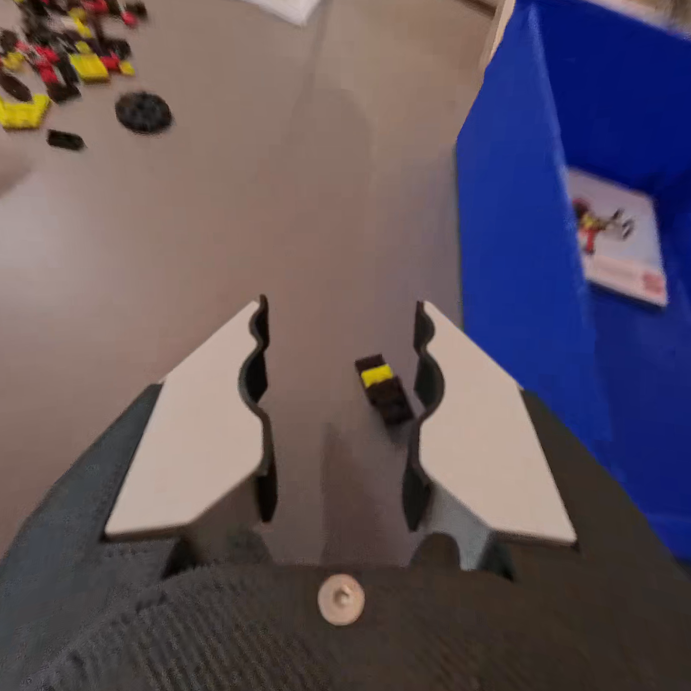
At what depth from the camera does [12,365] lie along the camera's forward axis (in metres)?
0.17

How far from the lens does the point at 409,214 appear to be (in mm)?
263

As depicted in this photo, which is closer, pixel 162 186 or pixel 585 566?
pixel 585 566

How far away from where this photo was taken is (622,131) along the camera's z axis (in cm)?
28.2

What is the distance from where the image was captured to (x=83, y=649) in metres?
0.05

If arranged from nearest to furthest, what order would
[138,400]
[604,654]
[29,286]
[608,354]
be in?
[604,654], [138,400], [29,286], [608,354]

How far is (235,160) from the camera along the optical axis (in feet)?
0.80

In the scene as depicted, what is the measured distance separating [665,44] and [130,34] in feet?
1.17

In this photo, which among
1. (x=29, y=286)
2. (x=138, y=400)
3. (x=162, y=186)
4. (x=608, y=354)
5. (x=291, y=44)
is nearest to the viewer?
(x=138, y=400)

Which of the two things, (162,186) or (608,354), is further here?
(608,354)

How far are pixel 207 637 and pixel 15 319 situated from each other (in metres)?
0.20

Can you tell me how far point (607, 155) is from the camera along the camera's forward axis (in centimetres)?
29.9

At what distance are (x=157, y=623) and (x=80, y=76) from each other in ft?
1.02

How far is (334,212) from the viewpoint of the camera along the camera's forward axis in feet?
0.81

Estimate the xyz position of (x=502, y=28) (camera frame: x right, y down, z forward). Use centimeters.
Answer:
(15.9, -32.4, 38.1)

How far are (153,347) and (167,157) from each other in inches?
4.99

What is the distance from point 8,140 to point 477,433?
0.29m

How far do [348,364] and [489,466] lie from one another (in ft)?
0.47

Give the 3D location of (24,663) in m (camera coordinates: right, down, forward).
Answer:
(-0.040, 0.039, 0.048)

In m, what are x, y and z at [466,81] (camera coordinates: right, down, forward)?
(0.109, -0.239, 0.338)

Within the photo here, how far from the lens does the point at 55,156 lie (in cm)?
21.5

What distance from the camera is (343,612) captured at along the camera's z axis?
54 mm

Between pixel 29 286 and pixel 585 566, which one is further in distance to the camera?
pixel 29 286
